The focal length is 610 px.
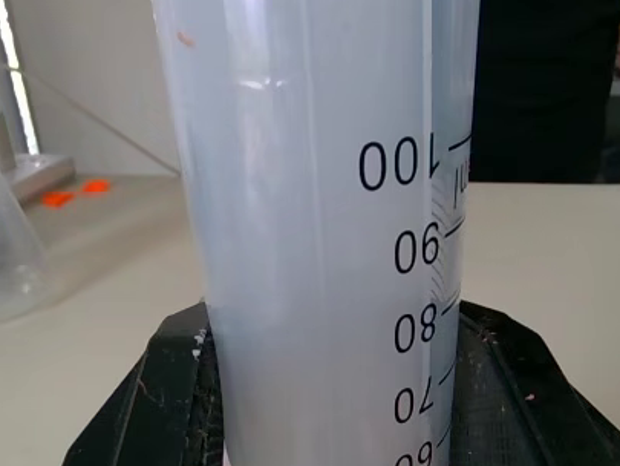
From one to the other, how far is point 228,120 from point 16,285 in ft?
1.301

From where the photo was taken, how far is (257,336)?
0.075m

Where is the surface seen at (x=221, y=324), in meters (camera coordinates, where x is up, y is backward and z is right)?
(-0.012, -0.079, -0.012)

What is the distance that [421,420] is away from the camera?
0.080 meters

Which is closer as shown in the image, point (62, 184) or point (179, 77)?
point (179, 77)

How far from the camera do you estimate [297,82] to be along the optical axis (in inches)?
2.56

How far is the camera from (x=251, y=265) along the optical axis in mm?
72

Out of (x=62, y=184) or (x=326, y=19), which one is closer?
(x=326, y=19)

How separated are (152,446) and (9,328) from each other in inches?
14.93

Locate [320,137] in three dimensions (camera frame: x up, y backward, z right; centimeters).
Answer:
(1.0, -6.6, 0.1)

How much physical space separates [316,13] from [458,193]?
0.091 ft

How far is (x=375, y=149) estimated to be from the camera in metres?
0.067

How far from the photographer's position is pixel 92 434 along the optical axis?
6.4cm

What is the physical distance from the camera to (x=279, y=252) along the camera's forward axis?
7.0cm

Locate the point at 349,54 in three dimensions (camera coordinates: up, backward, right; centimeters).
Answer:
(1.9, -6.5, 0.4)

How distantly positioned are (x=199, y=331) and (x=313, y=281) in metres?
0.020

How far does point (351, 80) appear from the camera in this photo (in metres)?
0.065

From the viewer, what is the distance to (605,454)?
0.063 metres
